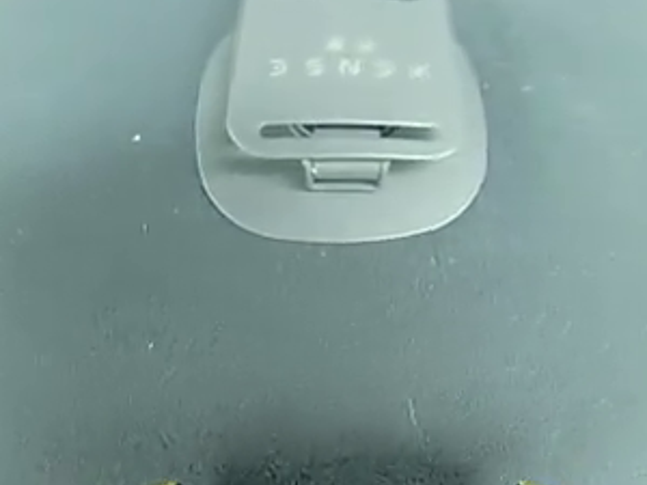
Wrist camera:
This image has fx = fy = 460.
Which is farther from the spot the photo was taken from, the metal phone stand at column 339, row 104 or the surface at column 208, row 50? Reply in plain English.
Between the metal phone stand at column 339, row 104 and the surface at column 208, row 50, the greater distance from the camera belongs to the surface at column 208, row 50.
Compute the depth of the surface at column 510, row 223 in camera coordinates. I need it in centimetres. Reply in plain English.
Measured from the camera, the surface at column 510, row 223 is 12.5 centimetres away.
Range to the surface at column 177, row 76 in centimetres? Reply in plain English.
The depth of the surface at column 177, row 76 is 13.5 centimetres.
